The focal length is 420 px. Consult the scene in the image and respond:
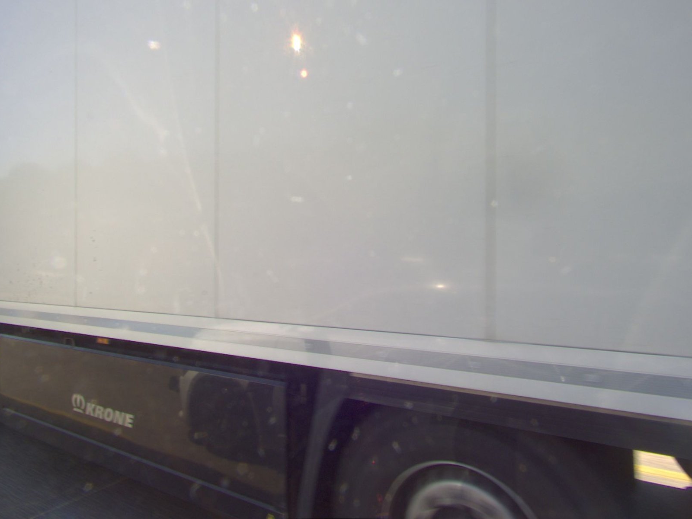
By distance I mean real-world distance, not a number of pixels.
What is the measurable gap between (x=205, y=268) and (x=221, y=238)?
16cm

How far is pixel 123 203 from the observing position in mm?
2257

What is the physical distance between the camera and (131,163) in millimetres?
2203

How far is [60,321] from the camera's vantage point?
2.49 m

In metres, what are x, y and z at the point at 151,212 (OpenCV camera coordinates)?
(-1.04, -0.23, 2.14)

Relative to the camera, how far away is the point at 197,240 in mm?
1999

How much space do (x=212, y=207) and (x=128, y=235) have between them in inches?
25.4

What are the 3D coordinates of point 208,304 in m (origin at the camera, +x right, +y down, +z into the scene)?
(-0.67, 0.20, 1.93)

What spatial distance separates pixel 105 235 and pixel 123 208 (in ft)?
0.67

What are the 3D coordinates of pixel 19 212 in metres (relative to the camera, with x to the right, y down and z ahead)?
(-2.28, -0.31, 2.81)

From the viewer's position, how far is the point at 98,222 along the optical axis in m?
2.35

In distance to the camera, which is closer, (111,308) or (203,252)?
(203,252)

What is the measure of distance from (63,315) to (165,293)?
88 centimetres

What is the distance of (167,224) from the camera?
2.08 meters

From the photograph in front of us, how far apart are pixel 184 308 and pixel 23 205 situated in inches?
68.1

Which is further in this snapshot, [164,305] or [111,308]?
[111,308]

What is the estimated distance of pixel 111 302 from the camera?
2.28m

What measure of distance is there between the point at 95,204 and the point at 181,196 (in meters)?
0.70

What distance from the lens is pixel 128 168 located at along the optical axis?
2.24 m

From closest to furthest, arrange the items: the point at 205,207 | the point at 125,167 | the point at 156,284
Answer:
the point at 205,207, the point at 156,284, the point at 125,167

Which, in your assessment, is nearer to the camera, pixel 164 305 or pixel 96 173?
pixel 164 305

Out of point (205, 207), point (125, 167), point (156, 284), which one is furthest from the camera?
point (125, 167)

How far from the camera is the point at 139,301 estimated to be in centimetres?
215
